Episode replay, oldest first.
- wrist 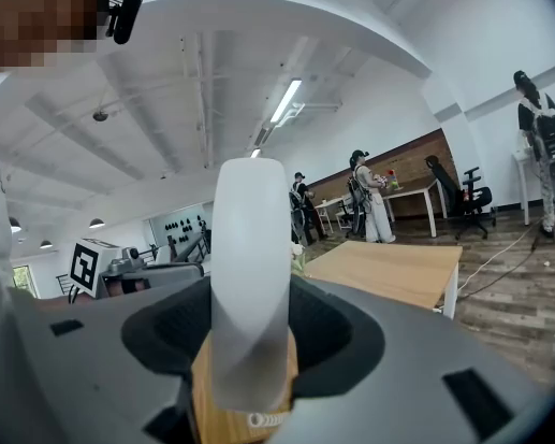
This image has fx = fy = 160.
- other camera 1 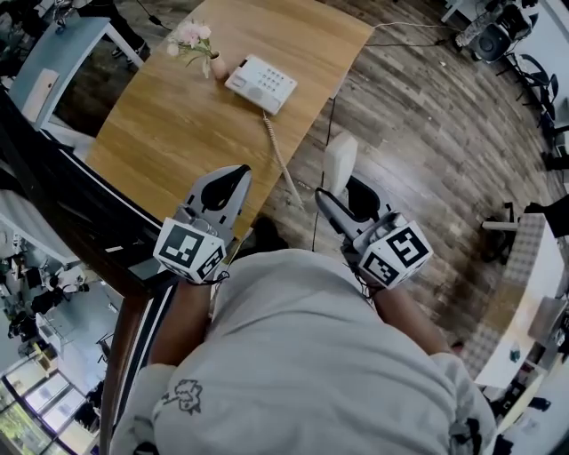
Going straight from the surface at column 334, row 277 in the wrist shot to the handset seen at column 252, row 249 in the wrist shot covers 0.86 m.
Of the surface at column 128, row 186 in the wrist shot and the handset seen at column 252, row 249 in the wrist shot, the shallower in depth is the handset seen at column 252, row 249 in the wrist shot.
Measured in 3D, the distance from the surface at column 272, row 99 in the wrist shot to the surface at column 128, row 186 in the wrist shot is 5.61 m.
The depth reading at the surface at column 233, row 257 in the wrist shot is 0.09 m.
